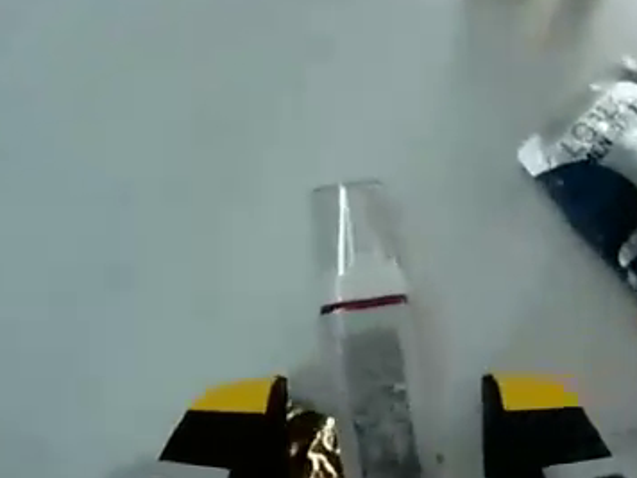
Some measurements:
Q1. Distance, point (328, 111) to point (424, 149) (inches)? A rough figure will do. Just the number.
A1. 2

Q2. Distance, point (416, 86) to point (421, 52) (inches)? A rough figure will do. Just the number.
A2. 1

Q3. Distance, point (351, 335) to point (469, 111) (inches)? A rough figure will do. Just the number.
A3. 4

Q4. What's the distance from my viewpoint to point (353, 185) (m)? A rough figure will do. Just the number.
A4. 0.15

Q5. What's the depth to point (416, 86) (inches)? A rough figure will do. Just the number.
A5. 6

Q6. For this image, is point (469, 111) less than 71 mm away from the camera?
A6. No.

